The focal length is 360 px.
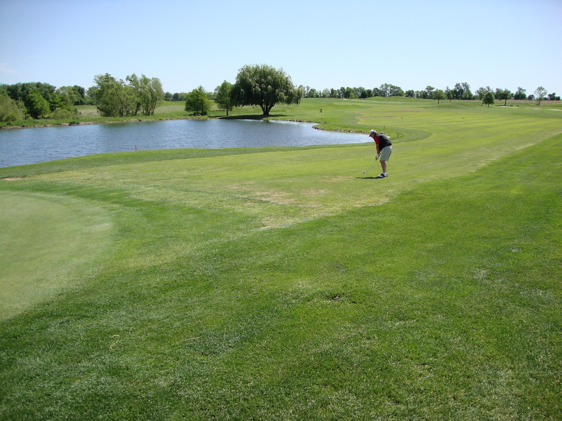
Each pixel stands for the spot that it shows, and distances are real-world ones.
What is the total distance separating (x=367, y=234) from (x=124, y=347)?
5696 millimetres

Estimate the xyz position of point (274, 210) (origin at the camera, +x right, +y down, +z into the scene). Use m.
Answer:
(-0.21, -0.01, 11.23)

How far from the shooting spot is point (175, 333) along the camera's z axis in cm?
524

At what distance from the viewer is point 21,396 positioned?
14.1 ft

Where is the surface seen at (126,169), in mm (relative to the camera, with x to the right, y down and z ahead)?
(-9669, -2561, 22500)

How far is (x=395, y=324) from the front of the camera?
519cm

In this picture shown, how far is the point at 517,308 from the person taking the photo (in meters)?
5.47

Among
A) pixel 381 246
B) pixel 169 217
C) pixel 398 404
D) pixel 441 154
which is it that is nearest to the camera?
pixel 398 404

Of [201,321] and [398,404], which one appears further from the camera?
[201,321]

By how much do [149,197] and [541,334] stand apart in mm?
12507

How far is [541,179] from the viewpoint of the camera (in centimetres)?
1399

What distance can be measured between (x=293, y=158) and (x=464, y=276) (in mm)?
18561

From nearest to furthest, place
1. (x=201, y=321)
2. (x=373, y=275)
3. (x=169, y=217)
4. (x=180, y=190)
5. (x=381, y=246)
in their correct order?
(x=201, y=321) → (x=373, y=275) → (x=381, y=246) → (x=169, y=217) → (x=180, y=190)

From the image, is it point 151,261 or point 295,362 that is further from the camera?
point 151,261

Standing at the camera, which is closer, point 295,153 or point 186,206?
point 186,206

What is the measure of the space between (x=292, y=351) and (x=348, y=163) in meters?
16.7

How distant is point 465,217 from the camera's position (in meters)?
9.58

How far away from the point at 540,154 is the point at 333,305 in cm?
2092

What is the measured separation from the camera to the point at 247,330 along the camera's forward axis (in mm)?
5207

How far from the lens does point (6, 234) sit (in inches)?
358

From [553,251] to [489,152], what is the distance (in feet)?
56.9

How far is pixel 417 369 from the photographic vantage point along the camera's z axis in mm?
4402

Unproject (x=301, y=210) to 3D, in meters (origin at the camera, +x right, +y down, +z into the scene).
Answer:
(0.64, -0.01, 11.08)
